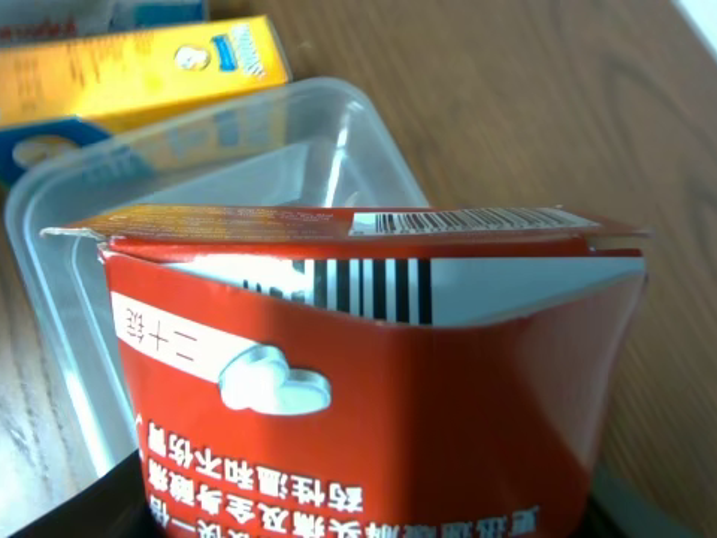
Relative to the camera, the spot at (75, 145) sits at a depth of 0.22 m.
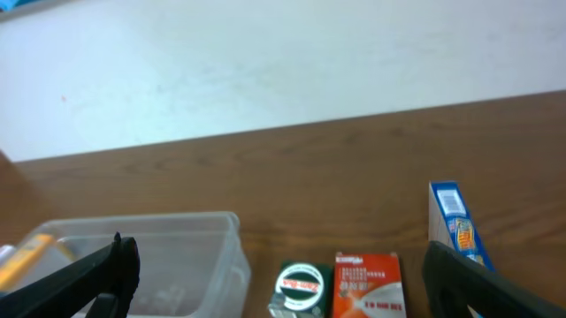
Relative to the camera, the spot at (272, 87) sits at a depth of 0.62 m.
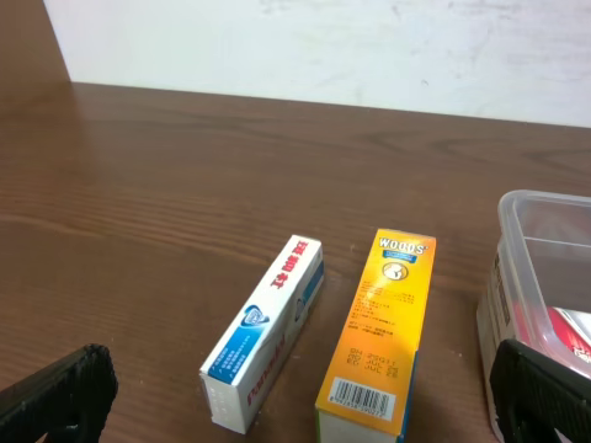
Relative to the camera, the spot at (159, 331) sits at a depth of 0.29 m.
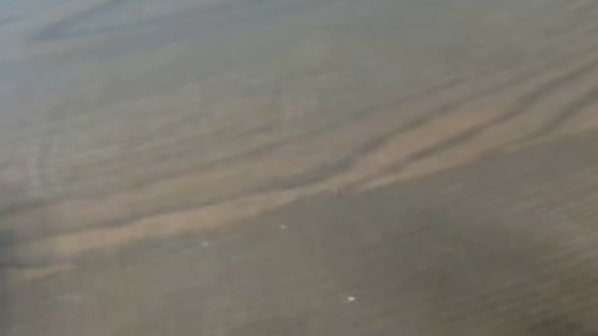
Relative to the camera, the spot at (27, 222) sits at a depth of 0.36 m.
